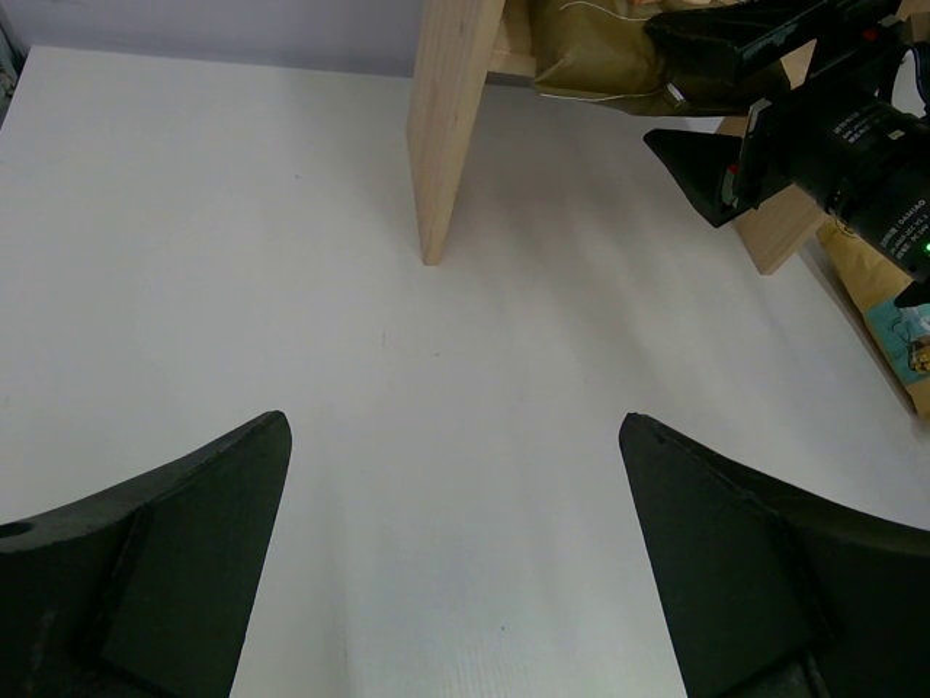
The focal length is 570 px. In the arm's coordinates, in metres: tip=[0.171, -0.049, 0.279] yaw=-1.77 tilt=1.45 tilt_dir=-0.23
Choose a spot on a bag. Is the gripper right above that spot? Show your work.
Bag: at (596, 51)
Spot straight below the gripper: (381, 607)
Error right in the picture ≈ 0.087 m
Error up in the picture ≈ 0.273 m
Picture right, in the arm's axes = (cos(yaw), sin(yaw)) = (cos(-1.77), sin(-1.77)) = (-0.198, -0.980)
Picture up, in the arm's axes = (-sin(yaw), cos(yaw)) = (0.980, -0.198)
Move = error right × picture right + error up × picture up = 0.087 × (-0.198, -0.980) + 0.273 × (0.980, -0.198) = (0.250, -0.139) m
Target = tip + move = (0.171, -0.049) + (0.250, -0.139) = (0.421, -0.188) m
Distance to move = √(0.250² + (-0.139)²) = 0.286 m
Lined up (within 0.02 m)? 0.286 ≥ 0.02, so no
